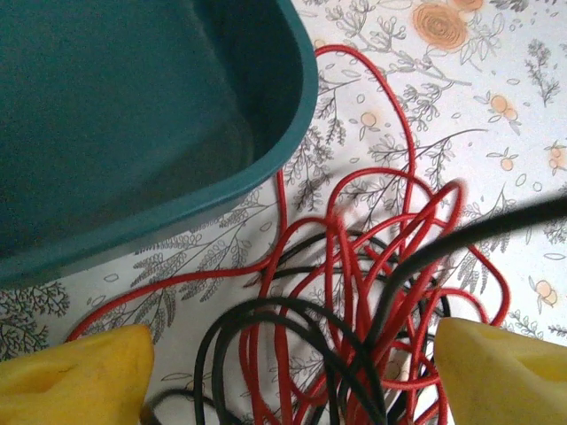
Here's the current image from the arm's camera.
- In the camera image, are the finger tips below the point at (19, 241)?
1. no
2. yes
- 2
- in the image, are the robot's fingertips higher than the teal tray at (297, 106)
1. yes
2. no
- 2
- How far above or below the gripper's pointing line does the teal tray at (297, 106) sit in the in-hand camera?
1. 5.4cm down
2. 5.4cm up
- 2
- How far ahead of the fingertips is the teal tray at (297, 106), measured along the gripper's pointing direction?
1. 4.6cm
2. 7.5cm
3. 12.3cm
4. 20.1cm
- 1
